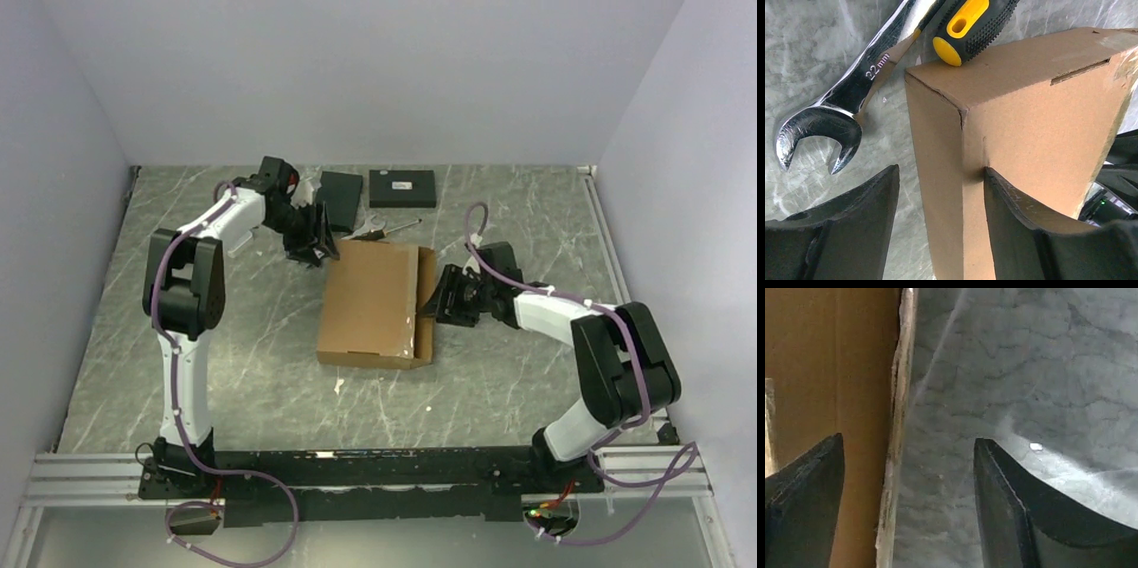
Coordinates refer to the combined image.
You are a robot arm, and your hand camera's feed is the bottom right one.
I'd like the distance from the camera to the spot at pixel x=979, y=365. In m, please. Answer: The depth is 0.160 meters.
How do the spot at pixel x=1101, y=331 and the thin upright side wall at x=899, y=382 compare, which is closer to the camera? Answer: the spot at pixel x=1101, y=331
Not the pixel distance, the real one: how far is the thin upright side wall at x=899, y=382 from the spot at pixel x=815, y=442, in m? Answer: Somewhere around 0.044 meters.
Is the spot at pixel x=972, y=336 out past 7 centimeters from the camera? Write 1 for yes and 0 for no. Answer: 1
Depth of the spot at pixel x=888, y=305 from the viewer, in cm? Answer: 15.7 centimeters from the camera.
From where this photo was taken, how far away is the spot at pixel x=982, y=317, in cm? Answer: It's 15.2 centimeters away.
